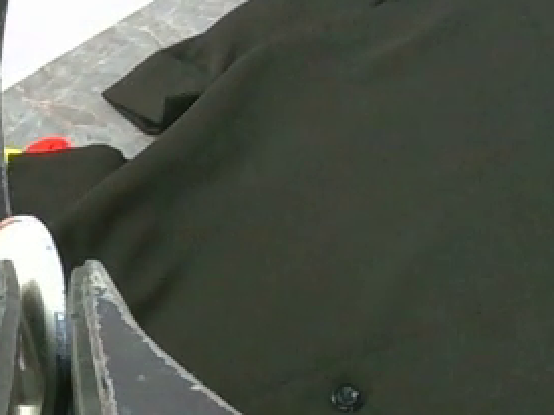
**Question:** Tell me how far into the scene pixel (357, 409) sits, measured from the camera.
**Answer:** 39.1 cm

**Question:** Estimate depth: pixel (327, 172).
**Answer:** 49.3 cm

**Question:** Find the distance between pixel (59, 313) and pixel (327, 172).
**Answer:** 36.5 cm

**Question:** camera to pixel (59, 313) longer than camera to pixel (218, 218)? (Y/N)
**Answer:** N

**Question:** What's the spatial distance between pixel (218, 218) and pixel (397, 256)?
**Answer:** 9.8 cm

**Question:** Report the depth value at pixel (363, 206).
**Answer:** 47.1 cm

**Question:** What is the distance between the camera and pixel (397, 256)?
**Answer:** 44.5 cm

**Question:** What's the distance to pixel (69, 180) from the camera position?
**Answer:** 50.4 cm

